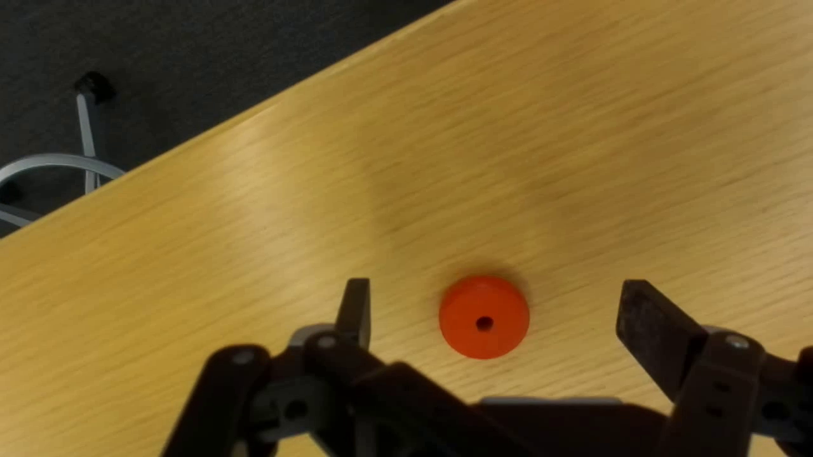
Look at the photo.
**How wide should I open the fingers to get around the orange disc seen at (484, 306) (metres)?**
To grasp the orange disc seen at (484, 306), the gripper must open about 0.036 m.

**Depth estimate for the orange disc seen at (484, 306), please. Give it in metres.**
The orange disc seen at (484, 306) sits 0.186 m from the camera.

